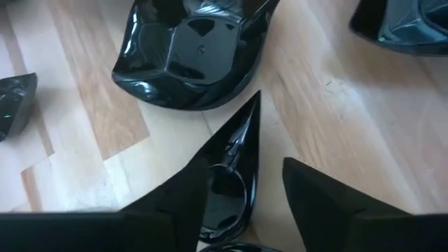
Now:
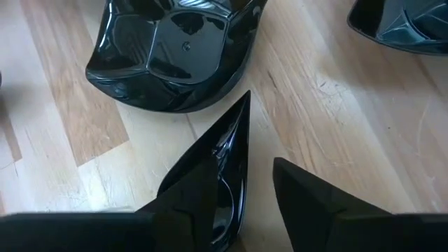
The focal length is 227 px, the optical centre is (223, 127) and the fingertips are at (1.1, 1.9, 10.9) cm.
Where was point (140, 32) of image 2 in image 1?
[162, 39]
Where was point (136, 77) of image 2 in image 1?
[157, 79]
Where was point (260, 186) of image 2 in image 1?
[271, 179]
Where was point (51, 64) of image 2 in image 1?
[78, 68]
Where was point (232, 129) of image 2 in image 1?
[244, 126]
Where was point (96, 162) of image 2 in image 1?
[121, 156]
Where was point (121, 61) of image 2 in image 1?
[145, 64]
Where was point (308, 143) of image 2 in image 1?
[315, 137]
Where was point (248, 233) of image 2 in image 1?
[260, 220]
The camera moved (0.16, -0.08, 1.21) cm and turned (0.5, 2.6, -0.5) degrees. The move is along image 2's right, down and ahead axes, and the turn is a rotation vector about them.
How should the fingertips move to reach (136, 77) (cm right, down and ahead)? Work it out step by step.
In image 1: (157, 79)
Lens distortion: small
With the camera's turn undone = (157, 79) rotated by (-0.5, -2.6, 0.5) degrees = (146, 80)
Disparity in x = 146 − 136 = 10 px
Pixels from centre = 146 − 223 = -77 px
Depth = (focal length × move right − pixels from centre × move ahead) / disparity = (227 × 0.16 − (-77) × 1.21) / 10 = (36.32 − (-93.17)) / 10 = 129.49 / 10 = 12.9 cm
Right of the camera = (x − centre x) × depth / focal length = (136 − 223) × 12.9 / 227 = -4.9 cm
Down from the camera = (y − centre y) × depth / focal length = (77 − 127) × 12.9 / 227 = -2.8 cm
From the fingertips = (right, down, depth) − fingertips = (-4.9, -2.8, 12.9) − (1.1, 1.9, 10.9) = (-6.0, -4.7, 2.0) cm
If I closed now, would that point be between the fingertips? no
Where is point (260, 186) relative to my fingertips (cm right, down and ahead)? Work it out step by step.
In image 1: (271, 179)
Lens distortion: small
With the camera's turn undone = (271, 179) rotated by (-0.5, -2.6, 0.5) degrees = (260, 181)
Disparity in y = 181 − 186 = -5 px, too small to triangulate
Estimated depth ≈ 12.7 cm
Right of the camera = (x − centre x) × depth / focal length = (260 − 223) × 12.7 / 227 = 2.1 cm
Down from the camera = (y − centre y) × depth / focal length = (186 − 127) × 12.7 / 227 = 3.3 cm
From the fingertips = (right, down, depth) − fingertips = (2.1, 3.3, 12.7) − (1.1, 1.9, 10.9) = (1.0, 1.4, 1.8) cm
If I closed now, would that point be between the fingertips? no
